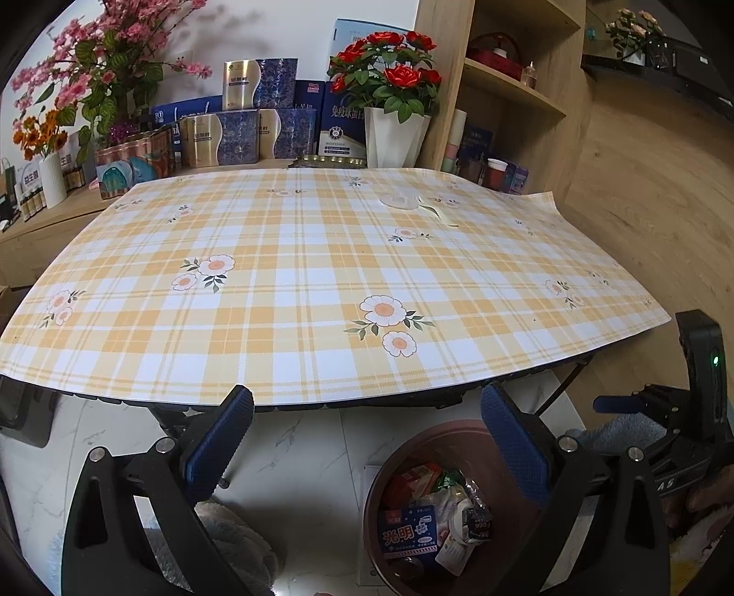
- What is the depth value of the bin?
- Close to 252 mm.
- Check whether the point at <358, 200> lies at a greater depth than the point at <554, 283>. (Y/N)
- Y
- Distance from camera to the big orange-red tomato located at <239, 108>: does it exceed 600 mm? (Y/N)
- I can't find the big orange-red tomato in this picture.
